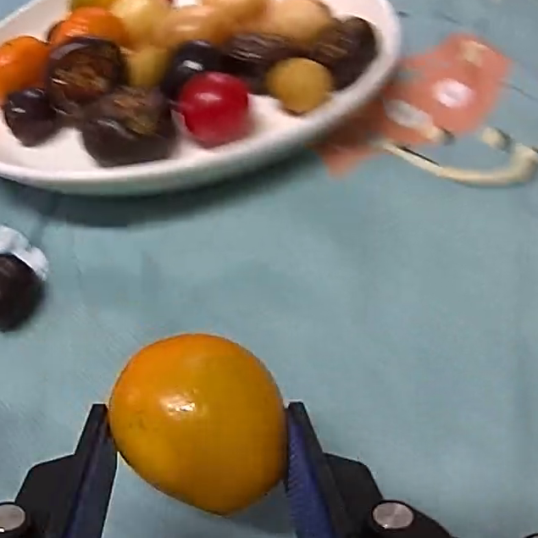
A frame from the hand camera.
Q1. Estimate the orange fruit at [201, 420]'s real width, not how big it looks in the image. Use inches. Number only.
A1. 1.4

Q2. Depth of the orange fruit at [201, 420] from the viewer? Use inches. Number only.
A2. 4.0

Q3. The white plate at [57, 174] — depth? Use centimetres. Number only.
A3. 19.2

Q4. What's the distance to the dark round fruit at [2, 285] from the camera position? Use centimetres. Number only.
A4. 18.8

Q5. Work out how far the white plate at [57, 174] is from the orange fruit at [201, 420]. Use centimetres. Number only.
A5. 12.6

